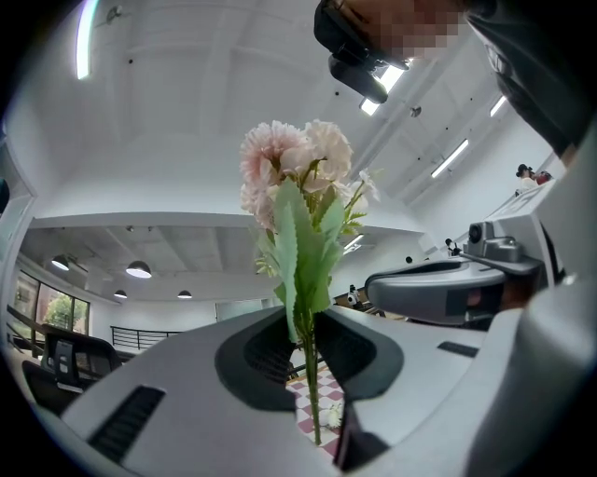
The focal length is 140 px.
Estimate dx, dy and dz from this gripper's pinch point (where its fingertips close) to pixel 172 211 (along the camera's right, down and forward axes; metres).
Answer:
(-1.137, -0.293, 0.870)

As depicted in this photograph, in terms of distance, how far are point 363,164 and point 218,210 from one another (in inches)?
113.62

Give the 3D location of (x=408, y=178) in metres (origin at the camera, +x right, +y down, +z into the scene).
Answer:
(2.920, -1.636, 3.150)

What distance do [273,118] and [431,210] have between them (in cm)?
489.0

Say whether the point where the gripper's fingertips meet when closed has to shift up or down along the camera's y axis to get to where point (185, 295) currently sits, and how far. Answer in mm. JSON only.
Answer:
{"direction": "down", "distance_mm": 1597}

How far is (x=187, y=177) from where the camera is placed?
1.237 metres

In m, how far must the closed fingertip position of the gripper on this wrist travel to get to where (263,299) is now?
5.738

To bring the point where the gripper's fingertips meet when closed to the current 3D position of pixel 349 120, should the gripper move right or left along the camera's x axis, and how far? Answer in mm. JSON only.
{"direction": "right", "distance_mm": 840}

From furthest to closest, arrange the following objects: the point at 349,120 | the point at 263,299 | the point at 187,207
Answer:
the point at 263,299, the point at 349,120, the point at 187,207

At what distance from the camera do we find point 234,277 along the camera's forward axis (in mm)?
4949

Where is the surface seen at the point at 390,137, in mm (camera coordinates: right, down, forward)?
(1736, -1964, 2132)

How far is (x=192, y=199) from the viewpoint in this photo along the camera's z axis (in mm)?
1135

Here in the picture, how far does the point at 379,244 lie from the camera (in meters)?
5.066

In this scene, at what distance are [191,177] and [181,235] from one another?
2357mm

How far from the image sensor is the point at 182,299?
150.29 inches

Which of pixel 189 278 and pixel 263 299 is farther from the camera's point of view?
pixel 263 299

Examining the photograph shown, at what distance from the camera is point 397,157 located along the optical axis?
2.615 metres

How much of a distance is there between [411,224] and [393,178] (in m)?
1.374

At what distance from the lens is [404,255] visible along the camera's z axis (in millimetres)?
4222

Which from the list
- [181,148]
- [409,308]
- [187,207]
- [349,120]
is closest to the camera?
[409,308]

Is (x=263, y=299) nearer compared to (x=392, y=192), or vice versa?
(x=392, y=192)

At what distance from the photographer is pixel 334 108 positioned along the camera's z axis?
1.792 m

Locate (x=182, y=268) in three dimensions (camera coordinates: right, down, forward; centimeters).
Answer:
(-396.3, 102.6, 388.1)

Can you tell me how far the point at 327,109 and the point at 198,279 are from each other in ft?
19.363

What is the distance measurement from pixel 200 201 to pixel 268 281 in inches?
188.72

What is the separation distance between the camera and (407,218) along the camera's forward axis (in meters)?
3.390
